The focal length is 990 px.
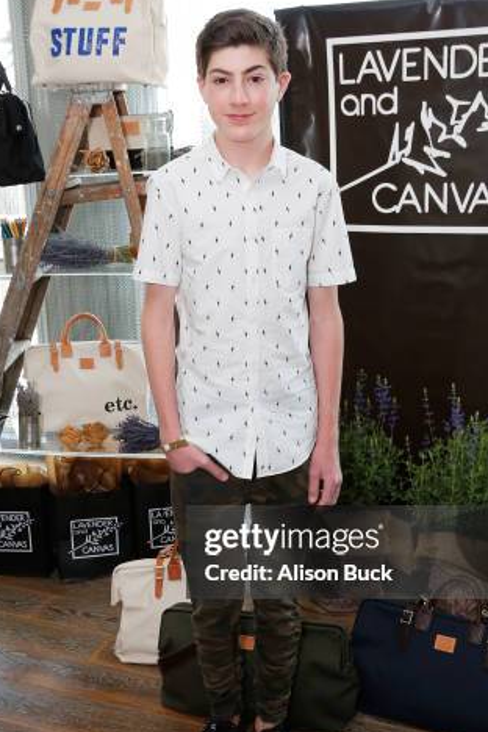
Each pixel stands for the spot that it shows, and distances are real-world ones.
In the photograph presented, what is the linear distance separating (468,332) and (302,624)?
105 cm

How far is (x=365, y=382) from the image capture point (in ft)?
9.96

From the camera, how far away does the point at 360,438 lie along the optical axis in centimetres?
289

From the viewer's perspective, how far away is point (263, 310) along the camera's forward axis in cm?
183

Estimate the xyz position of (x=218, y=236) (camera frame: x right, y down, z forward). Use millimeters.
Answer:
(-47, -235, 1804)

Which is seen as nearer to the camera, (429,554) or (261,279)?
(261,279)

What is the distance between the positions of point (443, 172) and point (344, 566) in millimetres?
1192

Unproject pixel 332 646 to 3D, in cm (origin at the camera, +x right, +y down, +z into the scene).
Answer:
(20, 64, 225)

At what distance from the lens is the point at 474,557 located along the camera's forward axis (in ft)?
8.72

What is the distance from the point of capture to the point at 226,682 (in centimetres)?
211

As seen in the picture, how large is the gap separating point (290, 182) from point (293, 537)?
0.77m

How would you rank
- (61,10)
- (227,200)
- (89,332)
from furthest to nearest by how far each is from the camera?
(89,332)
(61,10)
(227,200)

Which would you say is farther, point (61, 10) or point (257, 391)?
point (61, 10)

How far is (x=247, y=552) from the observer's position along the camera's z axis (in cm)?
211

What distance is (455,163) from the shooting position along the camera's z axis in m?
2.78

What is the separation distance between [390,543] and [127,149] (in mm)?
1361

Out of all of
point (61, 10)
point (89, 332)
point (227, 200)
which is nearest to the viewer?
point (227, 200)

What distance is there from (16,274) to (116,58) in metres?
0.68

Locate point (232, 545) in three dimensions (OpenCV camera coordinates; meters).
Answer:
(-0.02, 0.38, 2.07)

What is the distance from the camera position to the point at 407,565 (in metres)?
2.68

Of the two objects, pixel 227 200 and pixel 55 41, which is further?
pixel 55 41

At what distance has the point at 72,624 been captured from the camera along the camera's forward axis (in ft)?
9.33

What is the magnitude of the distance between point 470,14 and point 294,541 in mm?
1512
